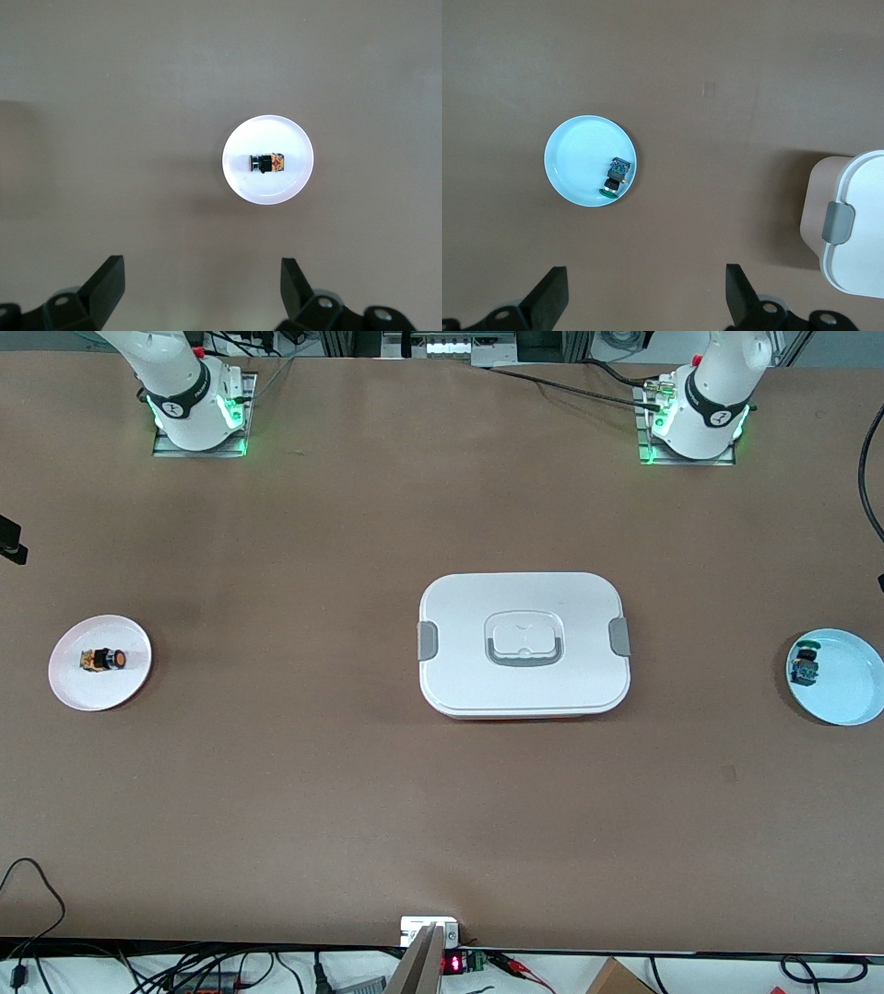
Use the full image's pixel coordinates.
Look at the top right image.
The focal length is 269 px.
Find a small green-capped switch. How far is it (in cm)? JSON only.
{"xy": [616, 181], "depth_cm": 52.9}
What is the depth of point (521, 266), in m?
0.585
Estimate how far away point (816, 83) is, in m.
0.516
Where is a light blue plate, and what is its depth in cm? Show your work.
Position in the image: (581, 159)
Opposite edges: (547, 144), (634, 178)
Span in pixels = sqrt((634 - 547)**2 + (178 - 144)**2) = 93 px
Real span ~ 18.5 cm
Depth = focal length * real span / span in pixels = 269 * 18.5 / 93 = 53.5 cm
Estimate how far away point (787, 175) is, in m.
0.545
